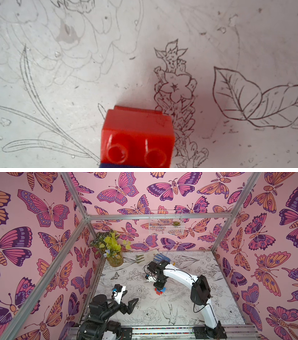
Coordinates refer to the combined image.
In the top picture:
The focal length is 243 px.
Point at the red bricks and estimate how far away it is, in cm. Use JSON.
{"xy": [138, 135], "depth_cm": 10.6}
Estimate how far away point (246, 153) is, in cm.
17.1
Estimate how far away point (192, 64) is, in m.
0.147
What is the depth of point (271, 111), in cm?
15.7
